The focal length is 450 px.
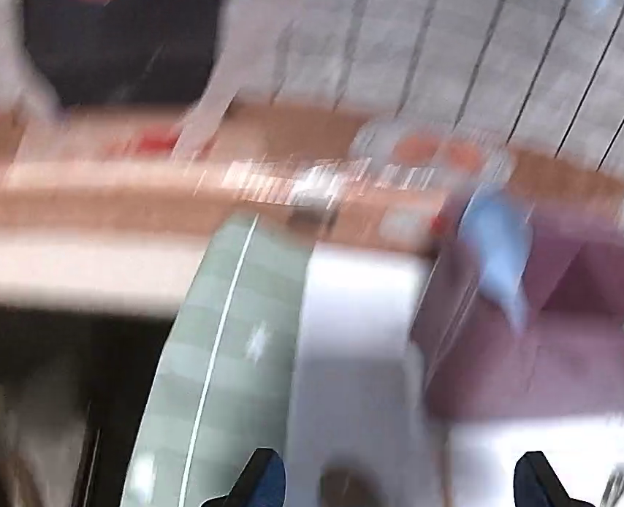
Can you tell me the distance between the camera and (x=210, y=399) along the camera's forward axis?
235mm

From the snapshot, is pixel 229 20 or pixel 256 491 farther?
pixel 229 20

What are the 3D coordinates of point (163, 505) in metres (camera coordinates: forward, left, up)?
(0.184, 0.077, -0.115)

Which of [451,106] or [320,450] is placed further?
[451,106]

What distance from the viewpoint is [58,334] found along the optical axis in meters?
0.265

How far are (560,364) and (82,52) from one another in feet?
1.149

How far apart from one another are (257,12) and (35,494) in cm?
29.4

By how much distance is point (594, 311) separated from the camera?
0.245 m

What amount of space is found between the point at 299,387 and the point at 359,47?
21.0 cm

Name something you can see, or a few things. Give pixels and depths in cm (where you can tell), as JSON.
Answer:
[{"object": "blue spoon", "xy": [495, 253]}, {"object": "purple organizer", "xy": [571, 348], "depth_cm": 18.2}]

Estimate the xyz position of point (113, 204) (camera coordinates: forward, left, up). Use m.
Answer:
(0.325, 0.155, 0.043)

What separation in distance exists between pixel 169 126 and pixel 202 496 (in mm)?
235

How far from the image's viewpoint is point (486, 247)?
0.731 ft

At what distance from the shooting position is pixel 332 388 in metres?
0.257

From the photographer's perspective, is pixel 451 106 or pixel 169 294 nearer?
pixel 451 106

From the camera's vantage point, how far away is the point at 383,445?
0.756 ft

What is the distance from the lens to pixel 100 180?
317 mm

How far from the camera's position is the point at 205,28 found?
0.254m
